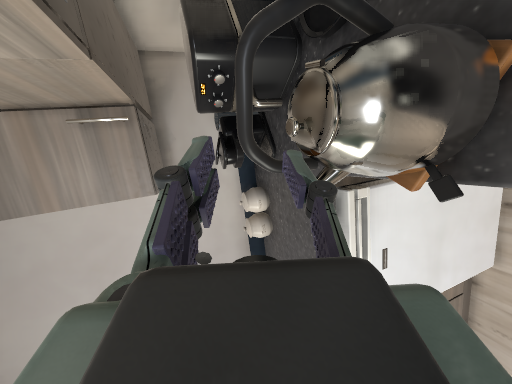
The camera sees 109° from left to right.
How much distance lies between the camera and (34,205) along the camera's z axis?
1.891 feet

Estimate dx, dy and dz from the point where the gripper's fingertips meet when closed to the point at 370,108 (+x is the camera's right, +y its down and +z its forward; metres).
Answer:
(0.118, -0.070, 0.052)

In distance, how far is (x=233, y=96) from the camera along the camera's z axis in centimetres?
58.5

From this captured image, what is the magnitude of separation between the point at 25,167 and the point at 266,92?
0.77 meters

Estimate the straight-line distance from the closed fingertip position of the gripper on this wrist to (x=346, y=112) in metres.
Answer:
0.13

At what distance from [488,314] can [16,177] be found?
2.01 m

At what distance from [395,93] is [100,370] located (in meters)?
0.24

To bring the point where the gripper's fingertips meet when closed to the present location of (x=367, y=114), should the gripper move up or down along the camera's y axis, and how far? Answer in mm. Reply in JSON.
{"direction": "up", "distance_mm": 65}

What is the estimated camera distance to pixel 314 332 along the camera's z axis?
17 millimetres

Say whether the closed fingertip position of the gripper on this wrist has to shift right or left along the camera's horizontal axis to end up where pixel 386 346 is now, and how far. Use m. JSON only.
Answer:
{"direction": "right", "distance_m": 0.016}

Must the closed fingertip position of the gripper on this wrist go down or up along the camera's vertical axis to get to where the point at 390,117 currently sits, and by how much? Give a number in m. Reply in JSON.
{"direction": "up", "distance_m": 0.061}

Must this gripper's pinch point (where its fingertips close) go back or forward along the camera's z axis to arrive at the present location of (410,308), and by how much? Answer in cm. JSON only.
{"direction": "back", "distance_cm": 9.5}

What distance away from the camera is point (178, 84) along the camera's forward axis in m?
0.93

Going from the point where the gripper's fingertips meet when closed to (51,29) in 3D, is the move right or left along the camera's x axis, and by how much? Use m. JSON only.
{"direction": "left", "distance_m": 0.305}

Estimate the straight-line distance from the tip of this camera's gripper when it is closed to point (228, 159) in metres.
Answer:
0.65

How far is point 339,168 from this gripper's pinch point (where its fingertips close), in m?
0.17

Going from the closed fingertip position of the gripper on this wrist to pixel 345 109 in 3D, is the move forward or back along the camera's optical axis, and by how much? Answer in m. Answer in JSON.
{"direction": "forward", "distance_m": 0.057}

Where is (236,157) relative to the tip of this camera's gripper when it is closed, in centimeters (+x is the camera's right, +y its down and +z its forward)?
(-7.6, -12.8, 62.6)

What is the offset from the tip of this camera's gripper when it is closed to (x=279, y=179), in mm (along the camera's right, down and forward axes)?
(106, -41, 673)

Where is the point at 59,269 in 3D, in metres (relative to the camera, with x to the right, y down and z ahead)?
(-0.937, 0.370, 0.883)
